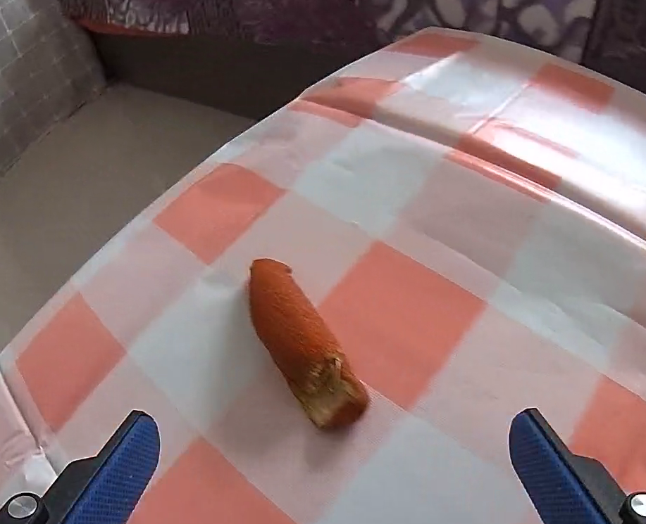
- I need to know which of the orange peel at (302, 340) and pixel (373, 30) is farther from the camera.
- pixel (373, 30)
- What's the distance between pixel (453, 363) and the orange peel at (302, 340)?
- ~2.3 in
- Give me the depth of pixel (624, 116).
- ~8.9 in
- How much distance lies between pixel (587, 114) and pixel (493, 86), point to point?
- ~2.6 in
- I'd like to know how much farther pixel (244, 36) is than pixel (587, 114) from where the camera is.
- ~12.4 in
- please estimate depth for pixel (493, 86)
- ~10.0 in
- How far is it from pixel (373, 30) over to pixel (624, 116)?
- ~10.8 in
